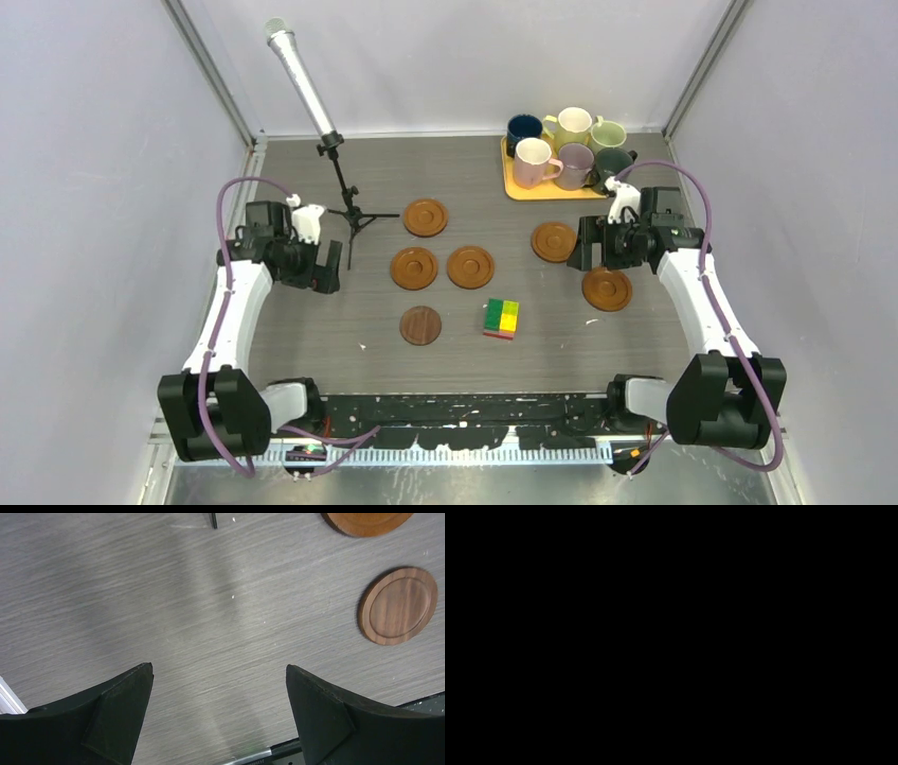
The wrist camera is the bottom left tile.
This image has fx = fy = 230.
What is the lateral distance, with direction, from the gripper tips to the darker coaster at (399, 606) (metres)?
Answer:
Right by 0.202 metres.
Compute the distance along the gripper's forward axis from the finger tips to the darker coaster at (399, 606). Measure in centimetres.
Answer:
About 10.9 centimetres.
